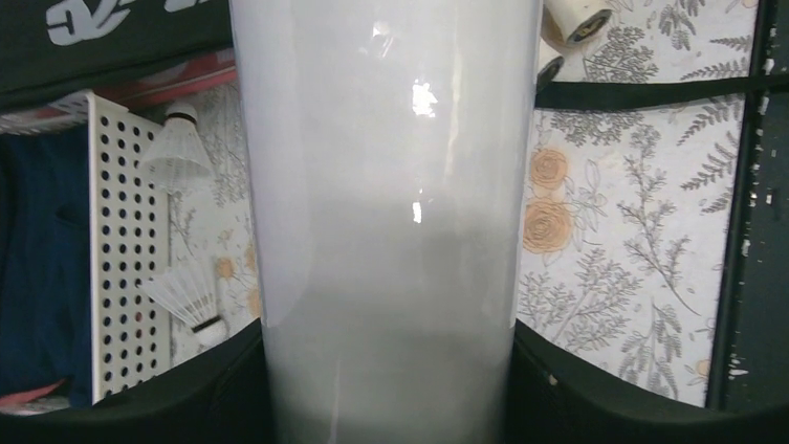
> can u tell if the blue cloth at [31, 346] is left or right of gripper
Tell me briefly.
Left!
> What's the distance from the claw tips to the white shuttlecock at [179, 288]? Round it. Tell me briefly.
My estimate: 29cm.
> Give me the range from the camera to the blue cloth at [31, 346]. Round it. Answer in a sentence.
I'd say 41cm.
